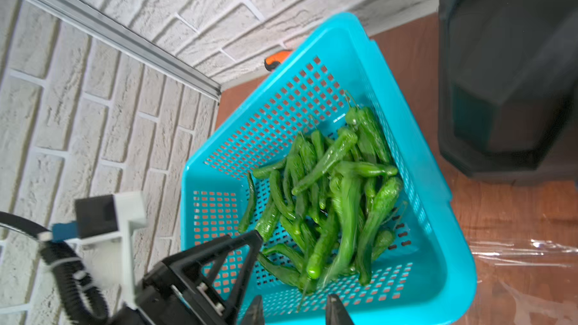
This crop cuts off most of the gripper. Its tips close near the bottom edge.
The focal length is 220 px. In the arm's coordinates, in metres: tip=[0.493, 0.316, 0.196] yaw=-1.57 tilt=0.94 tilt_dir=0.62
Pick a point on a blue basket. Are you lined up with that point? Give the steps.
Blue basket: at (419, 292)
Going straight down, the gripper lands at: (388, 279)
Offset right in the picture ~ 0.029 m
Offset up in the picture ~ -0.003 m
Picture right, in the arm's axes = (cos(yaw), sin(yaw)) = (cos(-1.57), sin(-1.57)) = (0.001, -1.000)
Picture up, in the arm's axes = (-sin(yaw), cos(yaw)) = (1.000, 0.001)
Move = offset right * picture right + offset up * picture up = 0.029 * (0.001, -1.000) + (-0.003) * (1.000, 0.001) = (-0.003, -0.029) m
Goal = tip + move = (0.493, 0.316) + (-0.003, -0.029) = (0.490, 0.287) m
Distance to move = sqrt((-0.003)**2 + (-0.029)**2) = 0.029 m
Lined up (within 0.02 m)? 0.029 >= 0.02, so no
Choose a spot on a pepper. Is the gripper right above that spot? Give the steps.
Pepper: at (385, 200)
Going straight down, the gripper lands at: (388, 279)
Offset right in the picture ~ -0.002 m
Offset up in the picture ~ 0.068 m
Picture right, in the arm's axes = (cos(yaw), sin(yaw)) = (cos(-1.57), sin(-1.57)) = (0.001, -1.000)
Picture up, in the arm's axes = (-sin(yaw), cos(yaw)) = (1.000, 0.001)
Move = offset right * picture right + offset up * picture up = -0.002 * (0.001, -1.000) + 0.068 * (1.000, 0.001) = (0.068, 0.002) m
Goal = tip + move = (0.493, 0.316) + (0.068, 0.002) = (0.561, 0.318) m
Distance to move = sqrt(0.068**2 + 0.002**2) = 0.068 m
Lined up (within 0.02 m)? 0.068 >= 0.02, so no
